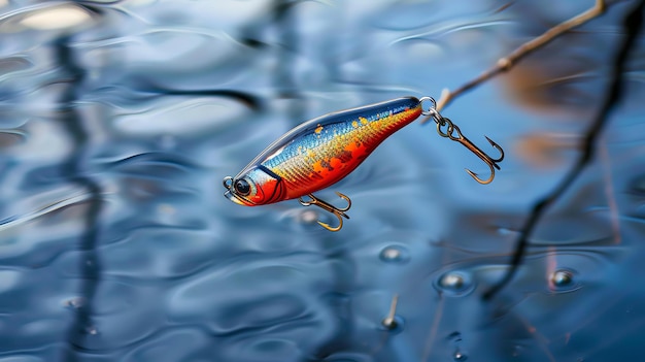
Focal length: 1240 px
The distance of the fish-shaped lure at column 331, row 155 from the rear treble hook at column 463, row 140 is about 4.9 centimeters.
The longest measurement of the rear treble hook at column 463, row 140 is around 3.6 centimeters.
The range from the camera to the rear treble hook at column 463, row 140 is 42.7 centimeters.
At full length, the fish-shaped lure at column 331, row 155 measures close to 8.9 centimeters.
